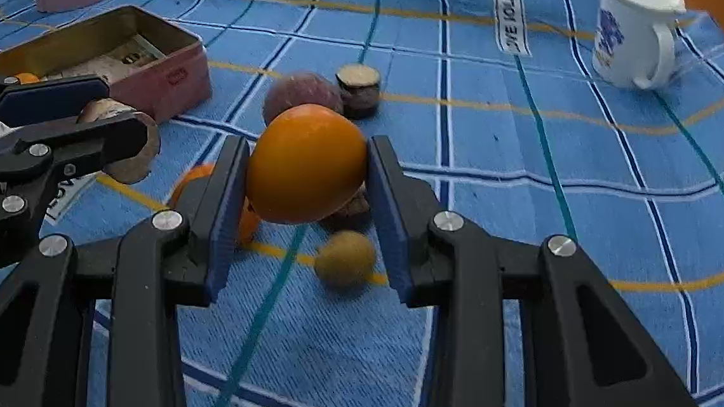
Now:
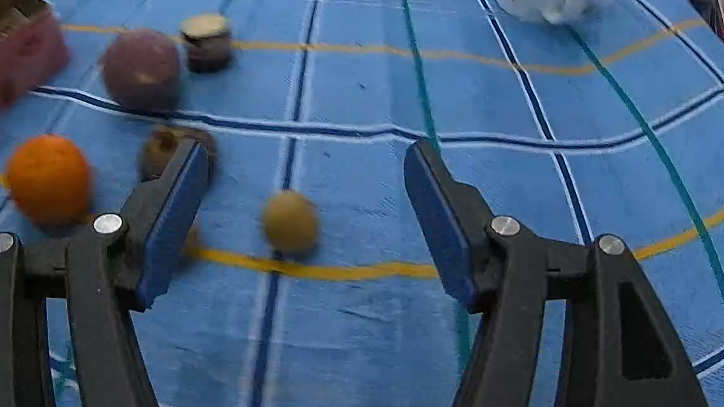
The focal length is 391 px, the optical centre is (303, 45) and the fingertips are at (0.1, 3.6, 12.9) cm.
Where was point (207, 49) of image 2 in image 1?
[360, 97]
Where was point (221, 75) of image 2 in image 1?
[371, 122]
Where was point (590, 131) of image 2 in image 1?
[673, 182]
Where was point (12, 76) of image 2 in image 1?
[155, 103]
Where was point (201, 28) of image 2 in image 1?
[357, 77]
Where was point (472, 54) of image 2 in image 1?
[578, 114]
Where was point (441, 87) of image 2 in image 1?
[557, 142]
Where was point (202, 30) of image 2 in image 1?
[359, 79]
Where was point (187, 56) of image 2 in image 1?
[342, 102]
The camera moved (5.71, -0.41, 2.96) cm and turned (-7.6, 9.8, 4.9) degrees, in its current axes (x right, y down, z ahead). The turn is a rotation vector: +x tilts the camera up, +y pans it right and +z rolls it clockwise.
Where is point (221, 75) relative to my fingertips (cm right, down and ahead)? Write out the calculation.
Match in image 1: (371, 122)
Lens distortion: small
Corrected for the turn = (371, 122) rotated by (7.6, -9.8, -4.9) degrees = (307, 65)
Shift in x = 307 - 221 = 86 px
Pixels from centre = 307 - 303 = 4 px
Depth = (focal length * move right - pixels from centre * move ahead) / shift = (391 * 5.71 - 4 * 2.96) / 86 = (2232.61 - 11.84) / 86 = 2220.77 / 86 = 25.8 cm
Right of the camera = (x - centre x) * depth / focal length = (221 - 303) * 25.8 / 391 = -5.4 cm
Down from the camera = (y - centre y) * depth / focal length = (75 - 45) * 25.8 / 391 = 2.0 cm
From the fingertips = (right, down, depth) - fingertips = (-5.4, 2.0, 25.8) - (0.1, 3.6, 12.9) = (-5.5, -1.6, 12.9) cm
Would the fingertips close on that exact spot? no
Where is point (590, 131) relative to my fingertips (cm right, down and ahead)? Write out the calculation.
Match in image 1: (673, 182)
Lens distortion: too large to triangulate
Depth ≈ 19.4 cm
Right of the camera ≈ 18.2 cm
Down from the camera ≈ 5.5 cm
From the fingertips = (right, down, depth) - fingertips = (18.2, 5.5, 19.4) - (0.1, 3.6, 12.9) = (18.1, 1.9, 6.5) cm
Would the fingertips close on that exact spot? no
